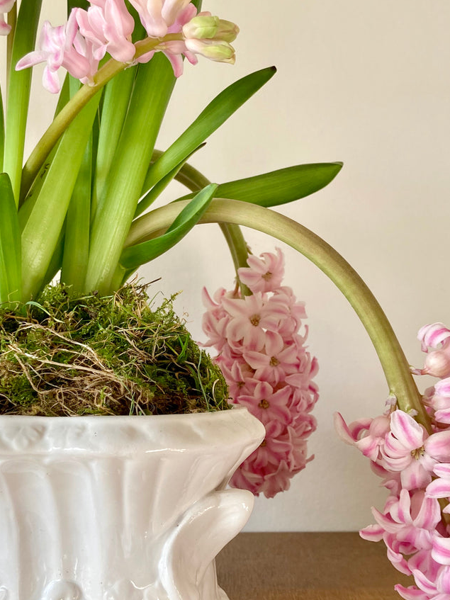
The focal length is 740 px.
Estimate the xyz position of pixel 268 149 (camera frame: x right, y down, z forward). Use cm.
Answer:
(6, -20, 102)

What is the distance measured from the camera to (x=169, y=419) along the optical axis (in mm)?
428

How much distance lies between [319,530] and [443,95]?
0.61 metres

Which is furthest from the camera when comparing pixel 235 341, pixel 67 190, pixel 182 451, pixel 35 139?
pixel 35 139

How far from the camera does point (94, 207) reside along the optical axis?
1.82 ft

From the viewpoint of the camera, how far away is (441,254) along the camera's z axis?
3.36 feet

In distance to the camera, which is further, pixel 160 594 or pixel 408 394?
pixel 408 394

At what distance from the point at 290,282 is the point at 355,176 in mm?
168

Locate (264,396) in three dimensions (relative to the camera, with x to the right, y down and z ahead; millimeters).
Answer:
(35, 86, 657)

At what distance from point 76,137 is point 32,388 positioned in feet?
0.59

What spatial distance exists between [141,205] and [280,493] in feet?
1.80

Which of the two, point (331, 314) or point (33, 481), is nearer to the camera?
point (33, 481)

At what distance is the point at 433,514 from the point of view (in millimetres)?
487

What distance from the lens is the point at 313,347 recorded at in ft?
3.34

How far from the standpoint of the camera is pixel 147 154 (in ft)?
1.78

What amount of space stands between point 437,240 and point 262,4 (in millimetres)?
396

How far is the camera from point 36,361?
1.46 feet

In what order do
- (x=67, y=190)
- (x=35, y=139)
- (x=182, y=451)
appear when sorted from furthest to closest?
1. (x=35, y=139)
2. (x=67, y=190)
3. (x=182, y=451)

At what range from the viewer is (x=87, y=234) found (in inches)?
21.4

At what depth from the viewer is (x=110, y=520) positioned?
0.43 m

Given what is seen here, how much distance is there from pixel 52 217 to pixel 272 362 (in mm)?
249

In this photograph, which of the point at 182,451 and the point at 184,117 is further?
the point at 184,117

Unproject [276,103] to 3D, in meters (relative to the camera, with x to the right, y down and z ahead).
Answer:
(0.07, -0.26, 1.02)
